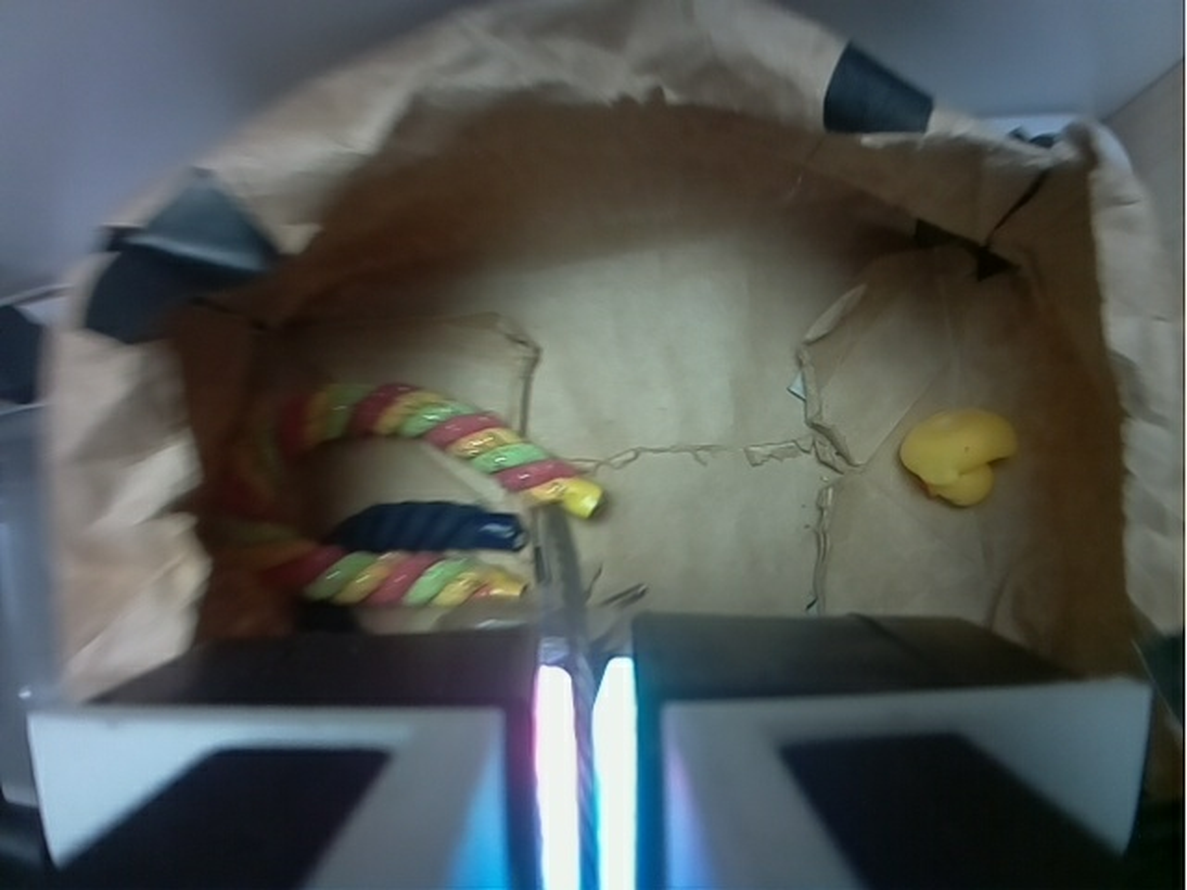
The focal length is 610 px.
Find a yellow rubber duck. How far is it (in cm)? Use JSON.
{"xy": [959, 455], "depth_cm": 18.2}
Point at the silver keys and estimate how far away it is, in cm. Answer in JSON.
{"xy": [566, 559], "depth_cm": 21.5}
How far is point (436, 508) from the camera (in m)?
0.209
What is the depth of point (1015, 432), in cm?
19.4
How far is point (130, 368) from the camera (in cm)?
11.7
